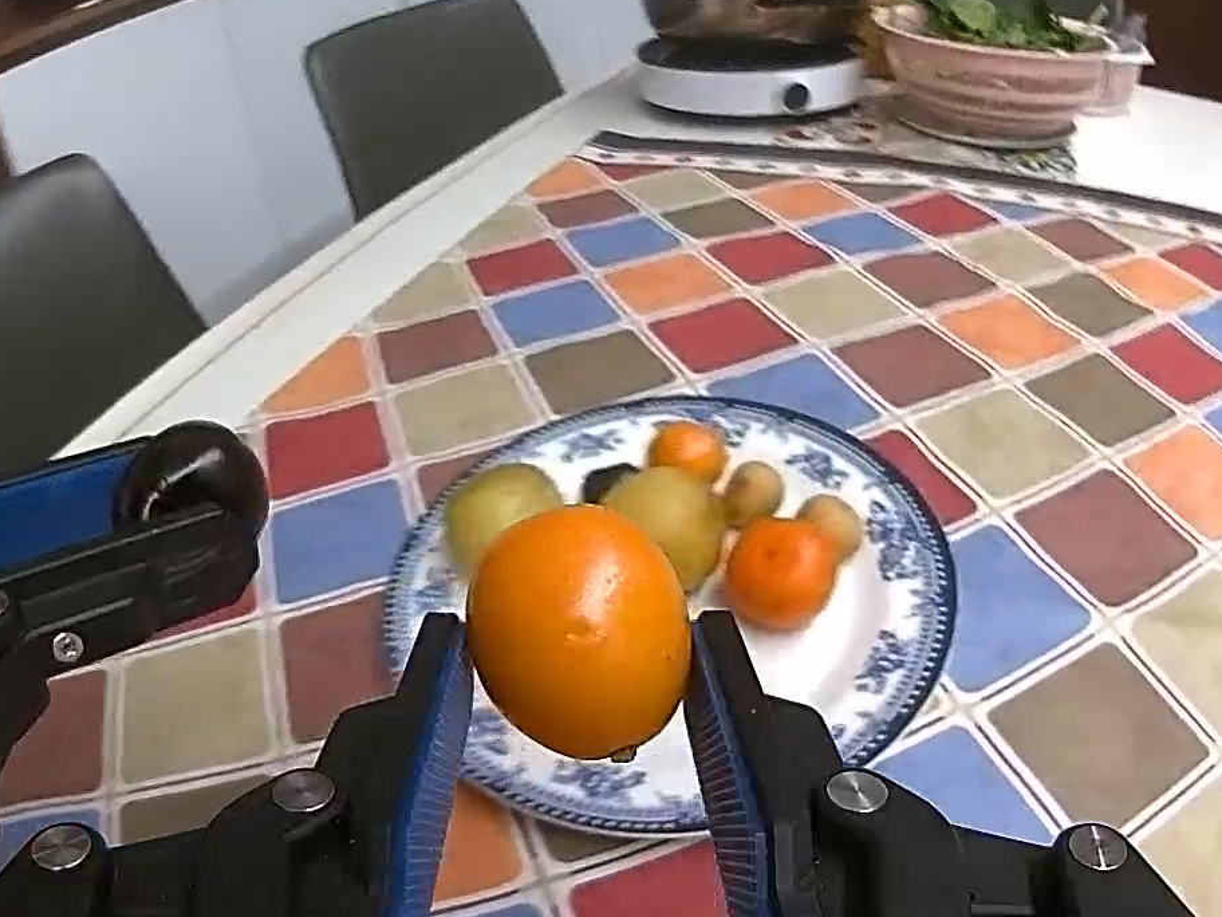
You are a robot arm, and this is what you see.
Would the centre of the photo get closer to the blue-and-white plate located at (872, 649) if the blue-and-white plate located at (872, 649) were nudged slightly rightward? Answer: no
In top-left-origin pixel coordinates, is the y of the tangerine located at (694, 443) minus the y of the orange located at (575, 601) positive or negative? Answer: negative
